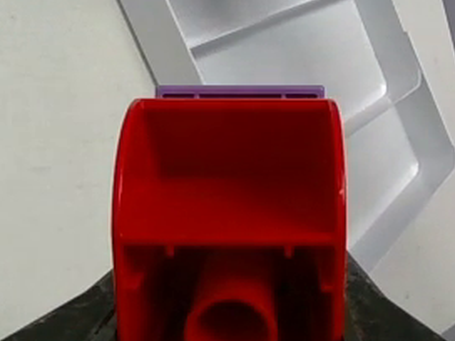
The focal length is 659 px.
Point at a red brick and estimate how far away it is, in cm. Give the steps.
Pixel: (228, 281)
Endpoints: (113, 281), (345, 281)
Apparent size = 345 - 113 = 232 px
True size ≈ 3.3 cm
Distance = focal length × true size / apparent size = 659 × 3.3 / 232 = 9.4 cm
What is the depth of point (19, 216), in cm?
33.4
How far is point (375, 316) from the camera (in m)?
0.098
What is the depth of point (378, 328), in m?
0.093
